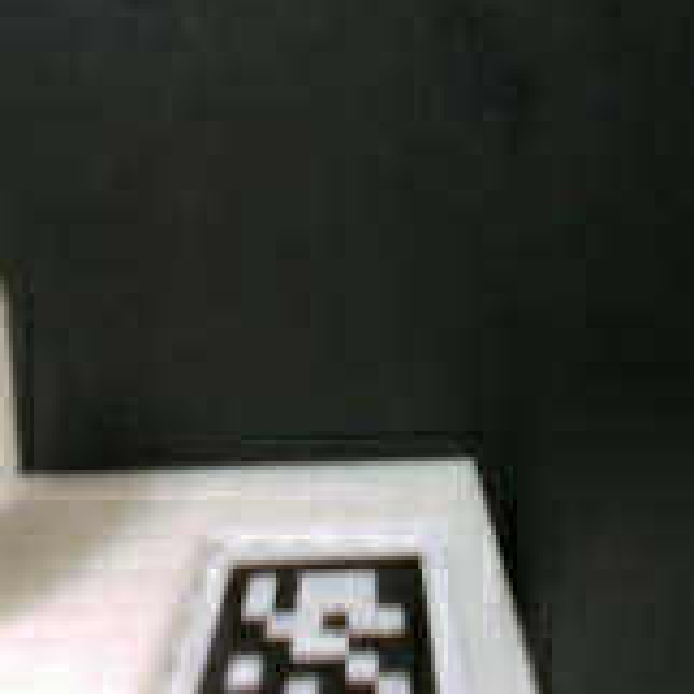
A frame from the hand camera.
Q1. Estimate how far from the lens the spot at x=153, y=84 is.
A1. 8.4 cm

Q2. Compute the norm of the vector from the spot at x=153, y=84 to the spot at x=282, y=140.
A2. 1.6 cm

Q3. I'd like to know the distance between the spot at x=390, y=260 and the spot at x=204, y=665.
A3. 3.8 cm

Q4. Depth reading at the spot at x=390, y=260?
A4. 8.6 cm

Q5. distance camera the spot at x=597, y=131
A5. 8.2 cm

